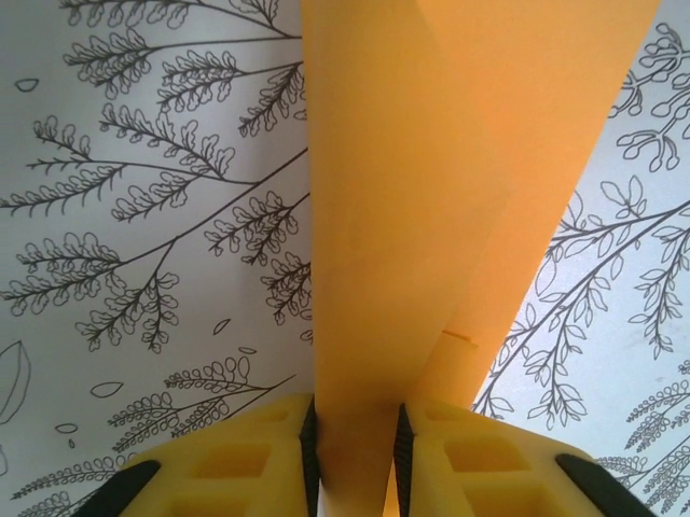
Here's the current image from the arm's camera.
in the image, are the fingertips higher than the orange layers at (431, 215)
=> no
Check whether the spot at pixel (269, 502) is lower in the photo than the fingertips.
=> yes
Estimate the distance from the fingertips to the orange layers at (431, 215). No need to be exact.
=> about 0.05 m
